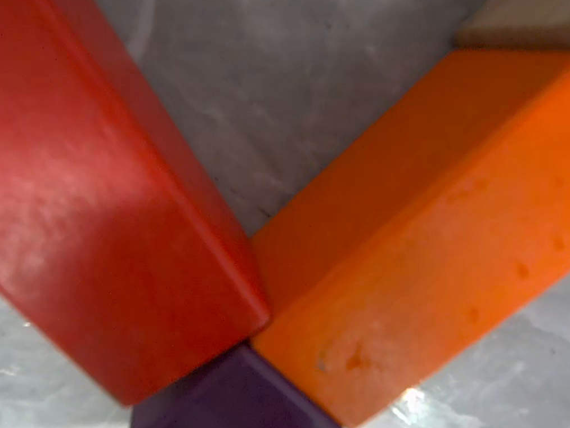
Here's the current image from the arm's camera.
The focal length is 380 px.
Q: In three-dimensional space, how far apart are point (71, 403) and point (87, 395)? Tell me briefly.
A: Roughly 5 mm in a straight line.
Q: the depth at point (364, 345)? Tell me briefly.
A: 66 mm from the camera.
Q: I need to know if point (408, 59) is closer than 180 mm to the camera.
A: Yes
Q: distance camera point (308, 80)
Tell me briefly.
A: Approximately 77 mm.
